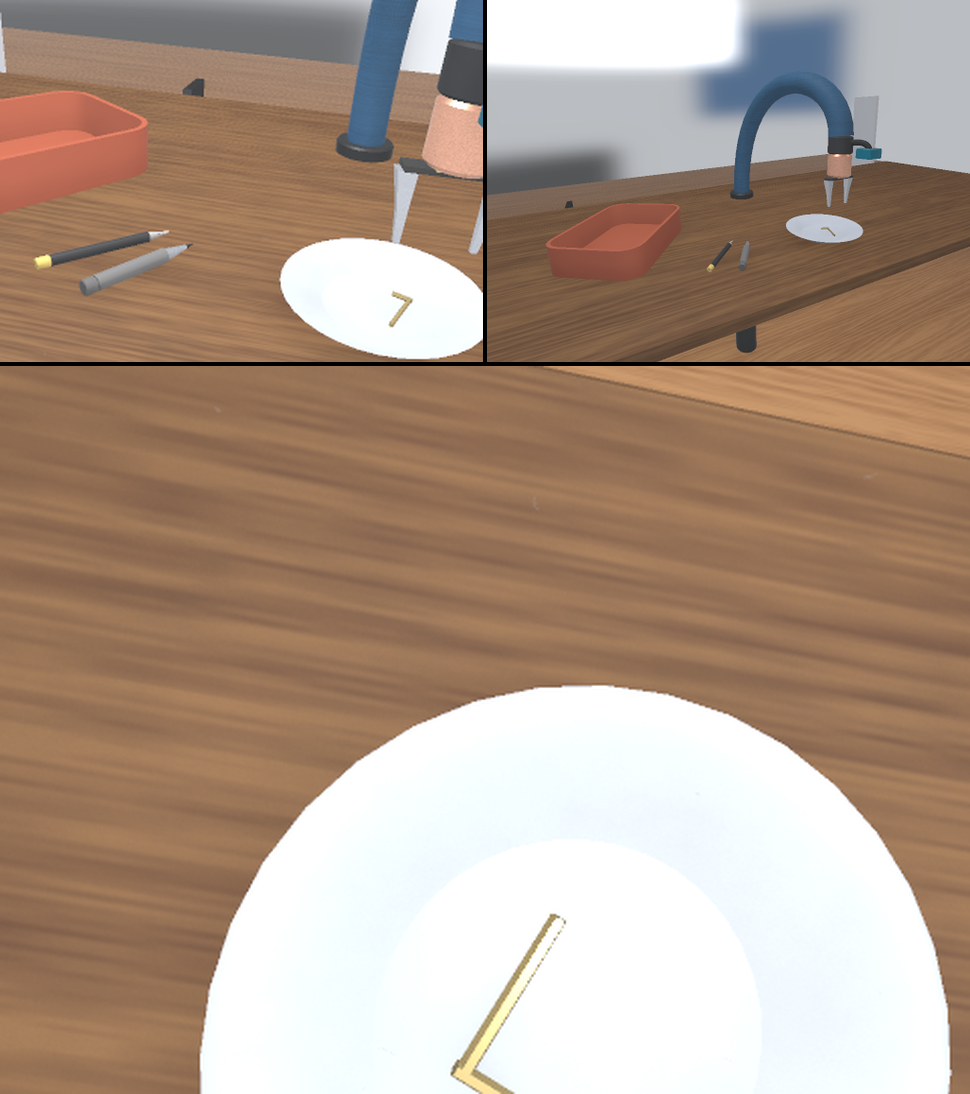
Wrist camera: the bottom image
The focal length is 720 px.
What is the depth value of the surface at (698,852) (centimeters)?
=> Approximately 20.0 cm.
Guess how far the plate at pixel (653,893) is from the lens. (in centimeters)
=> About 20.2 cm from the camera.
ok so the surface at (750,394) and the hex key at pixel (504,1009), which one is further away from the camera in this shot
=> The surface at (750,394), I'd say.
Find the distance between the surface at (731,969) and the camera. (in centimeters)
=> It's 20.4 cm away.
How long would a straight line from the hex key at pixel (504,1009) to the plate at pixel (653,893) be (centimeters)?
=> Roughly 5.2 cm in a straight line.
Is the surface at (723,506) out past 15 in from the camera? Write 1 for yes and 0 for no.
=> 0
